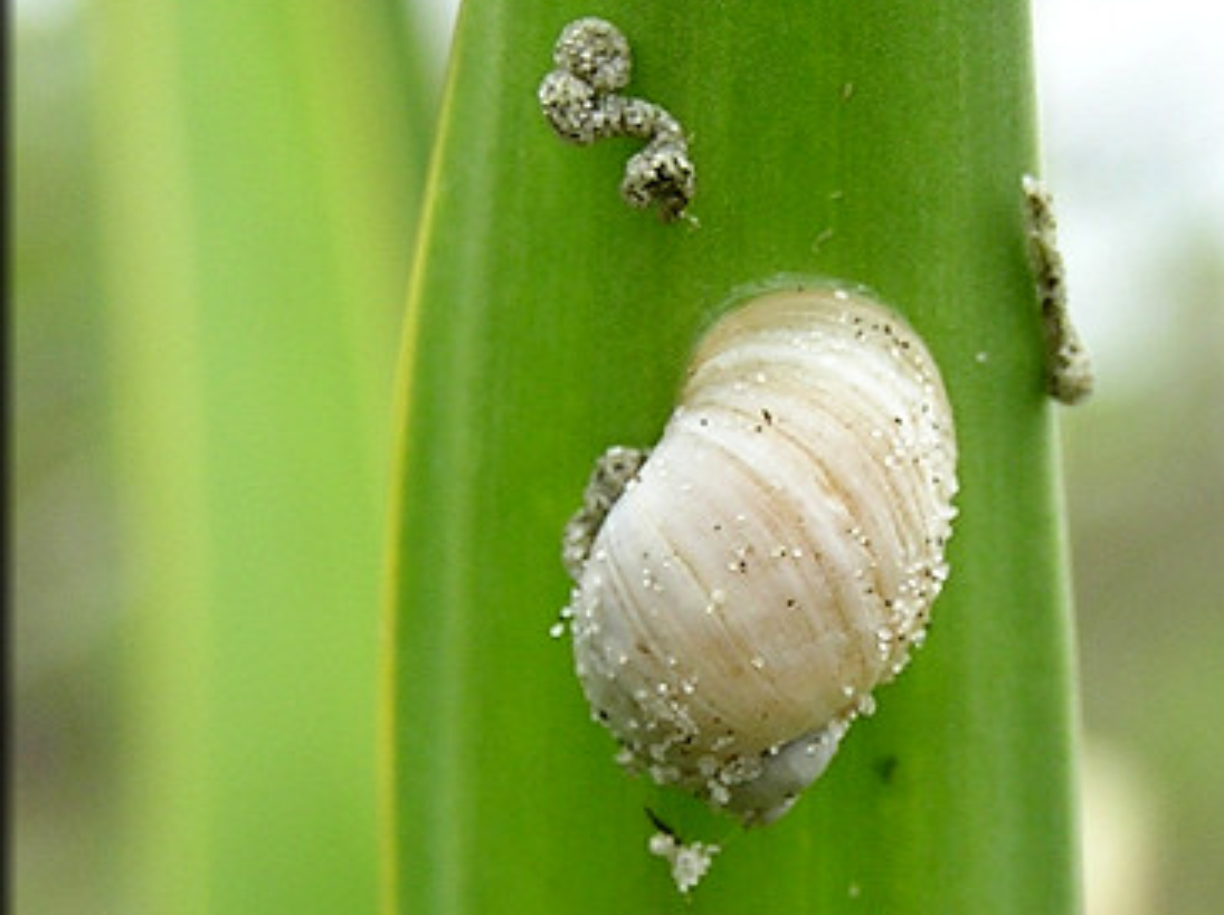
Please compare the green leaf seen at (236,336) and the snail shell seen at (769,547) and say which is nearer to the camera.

The snail shell.

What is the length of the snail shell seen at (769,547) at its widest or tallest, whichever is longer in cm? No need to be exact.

Around 2 cm.

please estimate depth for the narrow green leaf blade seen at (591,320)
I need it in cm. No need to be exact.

Around 10 cm.

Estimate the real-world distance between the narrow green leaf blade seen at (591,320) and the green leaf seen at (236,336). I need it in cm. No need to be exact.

Around 6 cm.

